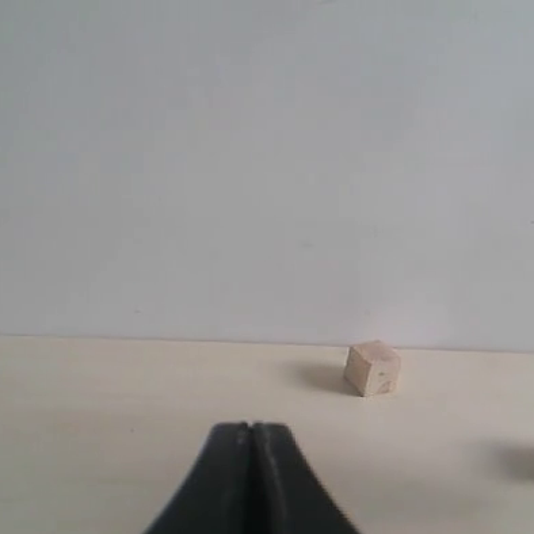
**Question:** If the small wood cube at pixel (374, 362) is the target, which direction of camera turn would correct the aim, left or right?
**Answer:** right

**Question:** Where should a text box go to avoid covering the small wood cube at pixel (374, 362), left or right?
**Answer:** left

